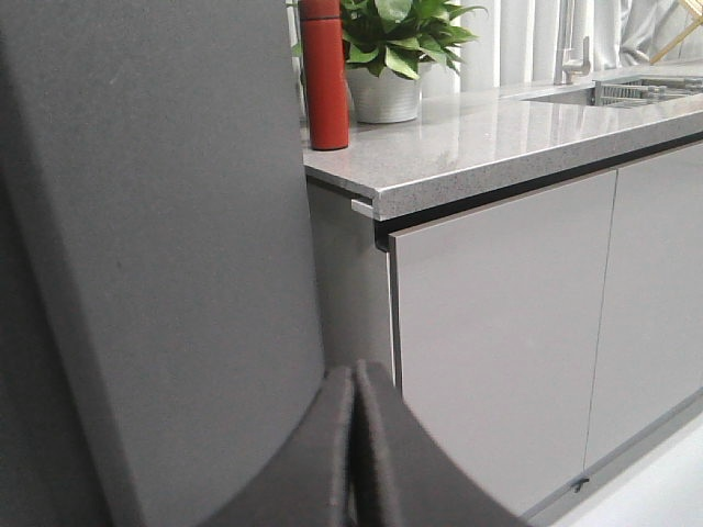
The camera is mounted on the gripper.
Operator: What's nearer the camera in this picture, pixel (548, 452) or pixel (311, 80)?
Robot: pixel (311, 80)
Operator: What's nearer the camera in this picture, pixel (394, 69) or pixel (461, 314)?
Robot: pixel (461, 314)
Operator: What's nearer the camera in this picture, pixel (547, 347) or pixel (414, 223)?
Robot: pixel (414, 223)
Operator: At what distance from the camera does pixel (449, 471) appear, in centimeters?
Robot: 7 centimeters
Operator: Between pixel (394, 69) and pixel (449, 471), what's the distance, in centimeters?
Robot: 115 centimeters
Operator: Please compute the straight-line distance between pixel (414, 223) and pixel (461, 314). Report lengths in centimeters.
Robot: 20 centimeters
